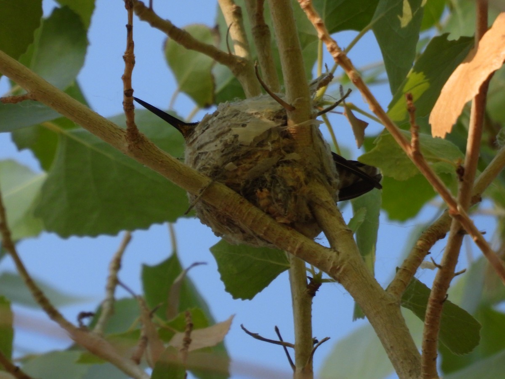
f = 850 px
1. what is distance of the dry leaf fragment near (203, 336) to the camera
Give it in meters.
0.248 m
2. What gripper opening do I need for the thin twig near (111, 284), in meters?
0.003 m
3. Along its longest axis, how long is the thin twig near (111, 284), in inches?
1.7 in
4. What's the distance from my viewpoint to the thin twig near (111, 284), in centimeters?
34.7 cm
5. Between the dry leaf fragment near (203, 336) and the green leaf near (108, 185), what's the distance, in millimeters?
85 mm
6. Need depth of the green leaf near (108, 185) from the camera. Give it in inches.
12.2 in
